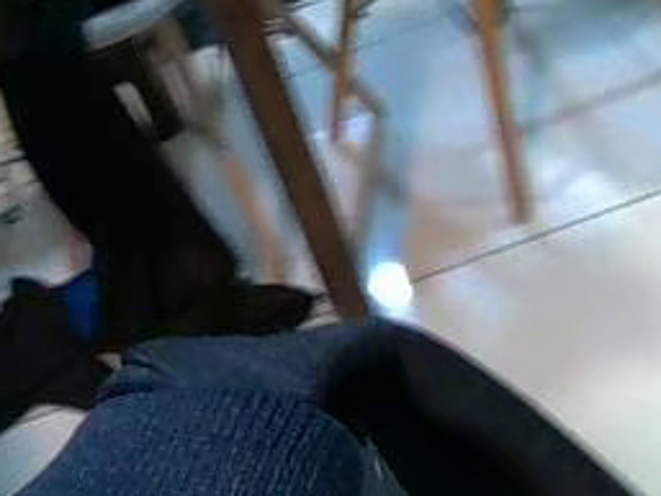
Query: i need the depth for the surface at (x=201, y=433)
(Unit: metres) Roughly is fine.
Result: Its depth is about 0.08m.
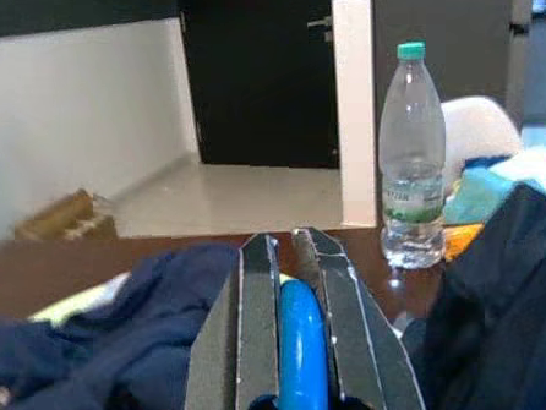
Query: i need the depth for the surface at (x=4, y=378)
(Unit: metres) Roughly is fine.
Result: Its depth is about 0.40m.
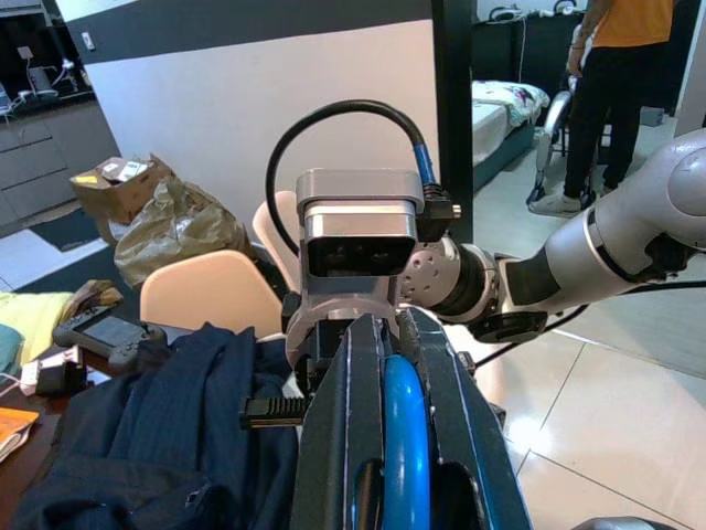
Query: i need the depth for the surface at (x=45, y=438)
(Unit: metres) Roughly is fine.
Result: Its depth is about 0.57m.
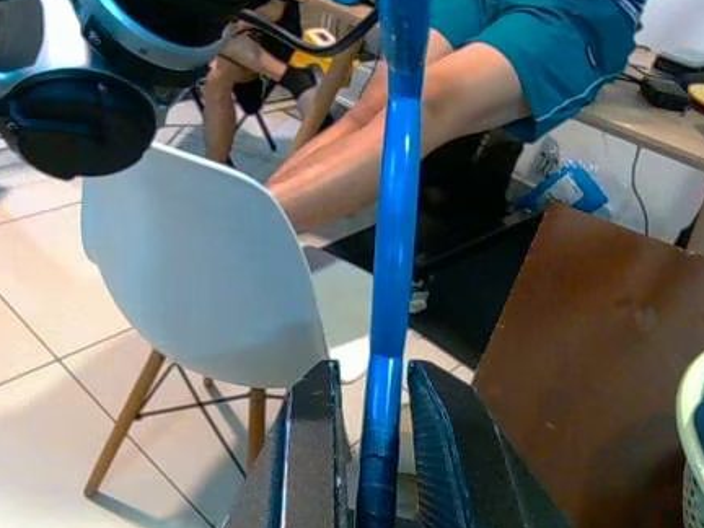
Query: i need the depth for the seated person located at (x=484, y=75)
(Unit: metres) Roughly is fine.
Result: Its depth is about 1.10m.
